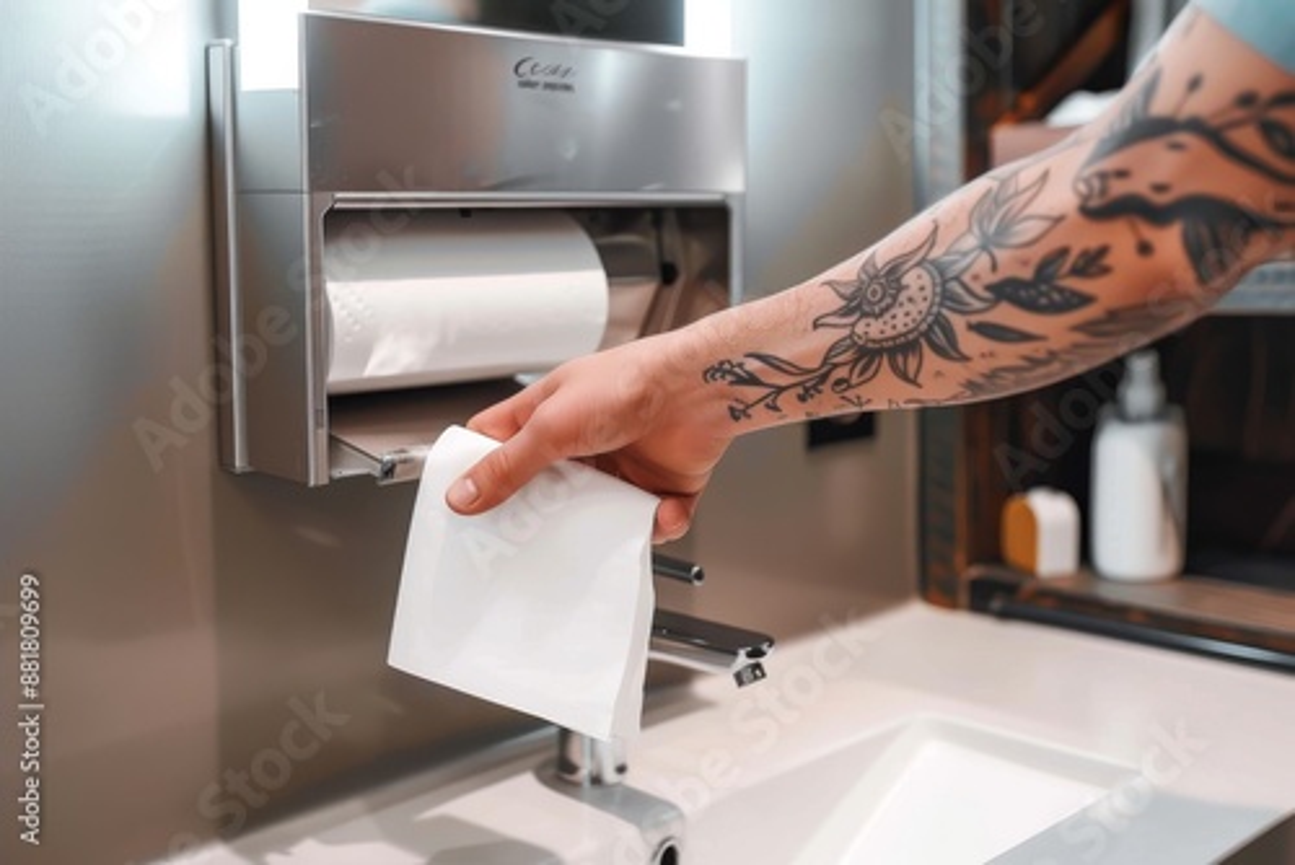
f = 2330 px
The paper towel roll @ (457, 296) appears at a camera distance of 139.8cm.
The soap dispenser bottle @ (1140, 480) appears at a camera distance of 187.8cm.
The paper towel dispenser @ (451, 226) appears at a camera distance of 142.7cm.
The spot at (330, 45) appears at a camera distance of 132.1cm.
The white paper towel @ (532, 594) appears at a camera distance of 132.7cm.
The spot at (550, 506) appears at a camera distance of 132.9cm.
